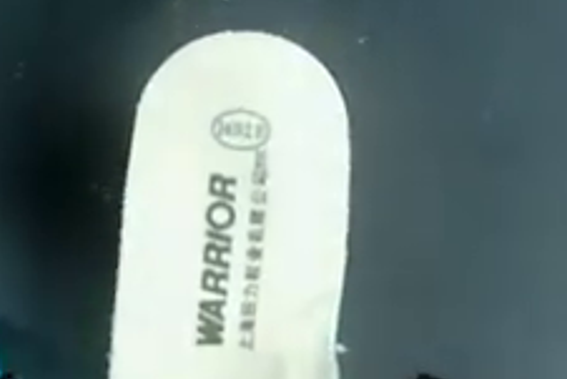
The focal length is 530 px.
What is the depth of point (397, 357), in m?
0.322
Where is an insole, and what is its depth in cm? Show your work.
Pixel: (234, 227)
Edge pixels: (110, 352), (336, 357)
Size in the image = √((336 − 110)² + (357 − 352)²) = 226 px
True size ≈ 6.9 cm
Distance = focal length × true size / size in the image = 530 × 6.9 / 226 = 16.2 cm
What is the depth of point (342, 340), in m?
0.323
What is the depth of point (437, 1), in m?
0.245
